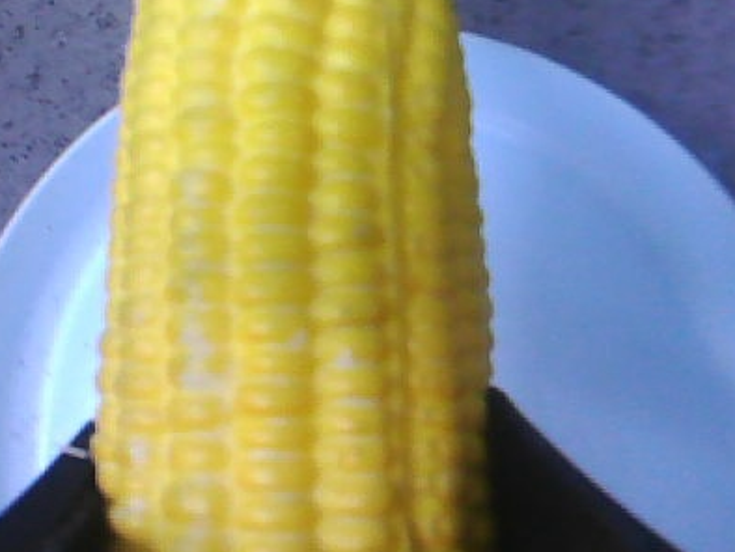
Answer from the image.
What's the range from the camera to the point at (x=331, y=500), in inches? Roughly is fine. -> 3 inches or so.
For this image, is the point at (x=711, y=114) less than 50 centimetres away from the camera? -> Yep.
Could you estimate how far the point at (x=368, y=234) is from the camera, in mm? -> Roughly 91 millimetres from the viewpoint.
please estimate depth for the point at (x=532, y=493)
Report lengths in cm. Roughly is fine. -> Around 9 centimetres.
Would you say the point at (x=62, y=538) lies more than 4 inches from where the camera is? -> Nope.
